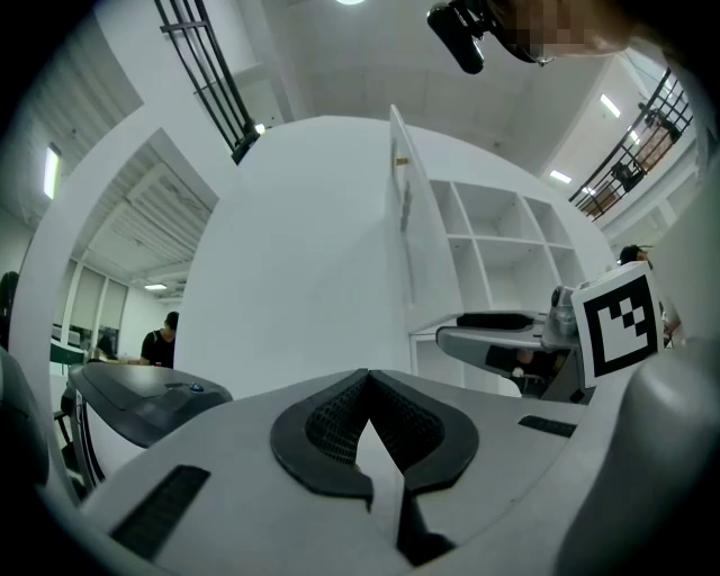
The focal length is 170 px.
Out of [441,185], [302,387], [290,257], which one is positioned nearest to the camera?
[302,387]

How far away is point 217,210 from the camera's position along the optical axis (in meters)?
1.02

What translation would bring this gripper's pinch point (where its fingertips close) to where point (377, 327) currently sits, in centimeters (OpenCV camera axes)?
(4.6, 11.6, 57.3)

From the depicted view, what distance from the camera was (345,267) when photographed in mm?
782

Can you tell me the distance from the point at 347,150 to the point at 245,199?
868mm

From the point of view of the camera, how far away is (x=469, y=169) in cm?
103.0

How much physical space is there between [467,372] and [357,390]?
0.68m

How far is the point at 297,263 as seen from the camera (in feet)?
2.63

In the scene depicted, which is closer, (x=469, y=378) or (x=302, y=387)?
(x=302, y=387)

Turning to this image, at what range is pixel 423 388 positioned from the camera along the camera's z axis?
0.07 metres

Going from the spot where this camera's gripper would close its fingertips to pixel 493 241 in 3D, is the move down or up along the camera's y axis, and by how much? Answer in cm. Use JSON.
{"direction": "up", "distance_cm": 22.7}

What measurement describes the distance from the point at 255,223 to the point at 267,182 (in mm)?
413

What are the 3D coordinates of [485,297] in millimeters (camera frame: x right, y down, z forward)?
(388, 35, 479)

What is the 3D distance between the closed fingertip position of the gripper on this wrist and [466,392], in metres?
0.06

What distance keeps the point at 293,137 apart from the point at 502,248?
2.01m

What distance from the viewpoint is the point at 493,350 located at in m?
0.11

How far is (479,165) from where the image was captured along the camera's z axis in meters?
1.06

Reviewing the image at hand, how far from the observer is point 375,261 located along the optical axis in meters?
0.79

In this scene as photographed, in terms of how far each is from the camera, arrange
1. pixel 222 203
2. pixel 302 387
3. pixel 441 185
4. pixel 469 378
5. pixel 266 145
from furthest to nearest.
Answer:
pixel 266 145 → pixel 222 203 → pixel 441 185 → pixel 469 378 → pixel 302 387

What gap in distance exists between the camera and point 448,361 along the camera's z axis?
1.995 feet

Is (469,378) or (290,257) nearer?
(469,378)

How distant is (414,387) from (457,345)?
0.09 metres

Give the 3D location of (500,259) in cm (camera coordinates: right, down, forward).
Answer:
(64.1, -13.0, 67.5)

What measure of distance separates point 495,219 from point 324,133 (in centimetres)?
166.9

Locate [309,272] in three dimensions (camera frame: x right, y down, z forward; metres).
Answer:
(-0.258, -0.066, 0.782)

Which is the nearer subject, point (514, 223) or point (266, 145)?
point (514, 223)

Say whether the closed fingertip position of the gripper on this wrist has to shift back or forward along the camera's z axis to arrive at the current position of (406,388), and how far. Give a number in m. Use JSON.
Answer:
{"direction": "back", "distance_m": 0.034}
